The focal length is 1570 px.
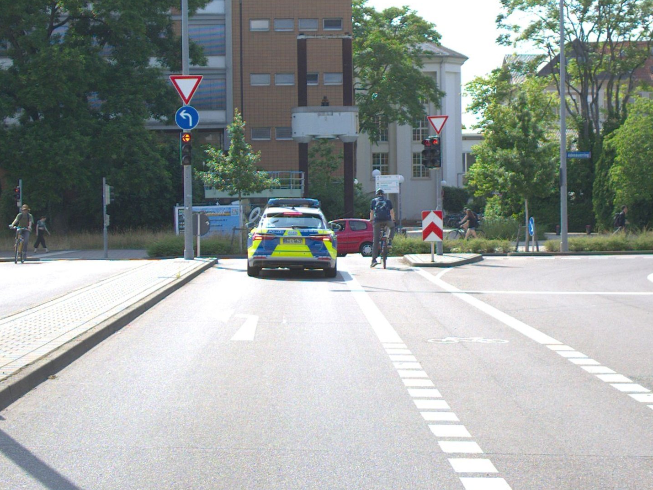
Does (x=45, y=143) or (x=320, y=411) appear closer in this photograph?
(x=320, y=411)

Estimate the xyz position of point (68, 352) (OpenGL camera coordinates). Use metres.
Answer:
(-2.41, -1.00, -14.55)

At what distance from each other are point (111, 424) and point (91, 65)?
219 ft

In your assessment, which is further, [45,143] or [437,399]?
[45,143]

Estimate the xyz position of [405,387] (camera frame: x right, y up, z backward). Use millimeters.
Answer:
(671, -1208, -13348)

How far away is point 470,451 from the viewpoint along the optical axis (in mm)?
10021

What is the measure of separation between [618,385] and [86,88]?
213 feet

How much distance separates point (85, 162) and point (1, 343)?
203 feet

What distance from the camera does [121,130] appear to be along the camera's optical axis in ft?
255

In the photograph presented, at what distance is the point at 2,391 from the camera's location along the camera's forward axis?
11549mm

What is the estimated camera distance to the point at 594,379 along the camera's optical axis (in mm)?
14243

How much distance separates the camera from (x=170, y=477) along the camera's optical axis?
8929 millimetres

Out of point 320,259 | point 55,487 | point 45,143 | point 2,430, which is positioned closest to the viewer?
point 55,487

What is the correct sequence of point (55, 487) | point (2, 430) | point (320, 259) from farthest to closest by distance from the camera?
1. point (320, 259)
2. point (2, 430)
3. point (55, 487)

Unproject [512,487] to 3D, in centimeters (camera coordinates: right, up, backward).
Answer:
(104, -134, -877)

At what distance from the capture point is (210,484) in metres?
8.79

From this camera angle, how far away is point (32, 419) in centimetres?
1103

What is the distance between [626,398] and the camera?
42.6 ft

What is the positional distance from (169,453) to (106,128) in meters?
69.7

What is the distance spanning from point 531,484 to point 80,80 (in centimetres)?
6907

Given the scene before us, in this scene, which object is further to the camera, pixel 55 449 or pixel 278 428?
pixel 278 428

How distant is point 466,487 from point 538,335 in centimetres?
1006

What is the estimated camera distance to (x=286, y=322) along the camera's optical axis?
20.3 m
